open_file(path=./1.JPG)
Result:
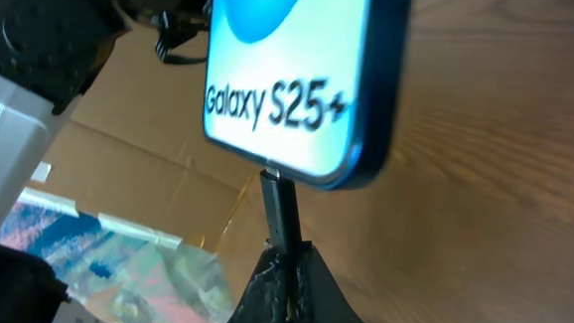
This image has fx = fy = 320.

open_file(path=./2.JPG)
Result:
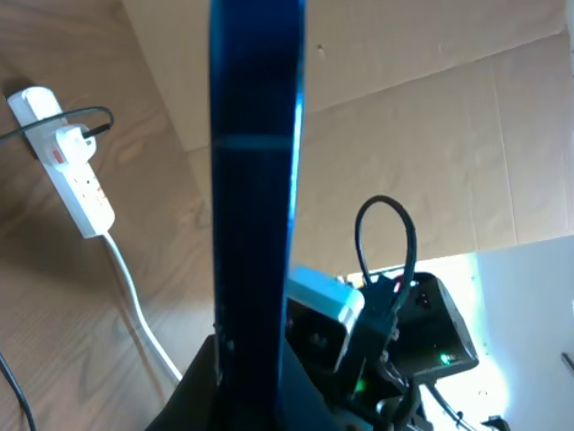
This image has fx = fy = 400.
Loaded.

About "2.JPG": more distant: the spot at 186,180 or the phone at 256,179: spot at 186,180
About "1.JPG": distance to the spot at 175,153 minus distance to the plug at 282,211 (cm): 76.5
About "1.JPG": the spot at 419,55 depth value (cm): 55.0
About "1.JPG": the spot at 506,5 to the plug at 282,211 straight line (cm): 51.5
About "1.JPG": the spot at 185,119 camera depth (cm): 83.8
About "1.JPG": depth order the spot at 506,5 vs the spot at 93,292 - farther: spot at 93,292
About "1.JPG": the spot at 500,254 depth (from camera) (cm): 32.1
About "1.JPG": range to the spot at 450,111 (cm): 44.5
